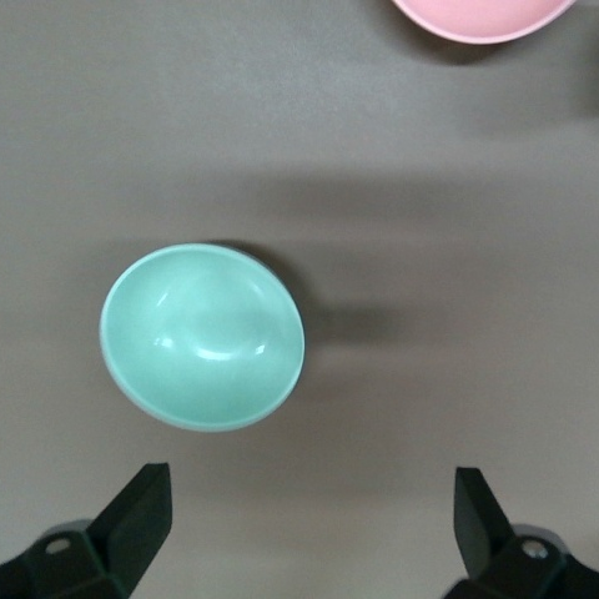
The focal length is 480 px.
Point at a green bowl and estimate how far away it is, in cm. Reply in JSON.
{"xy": [202, 331], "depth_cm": 36.7}
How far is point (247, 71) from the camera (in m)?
0.314
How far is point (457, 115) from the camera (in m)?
0.326
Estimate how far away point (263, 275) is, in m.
0.317
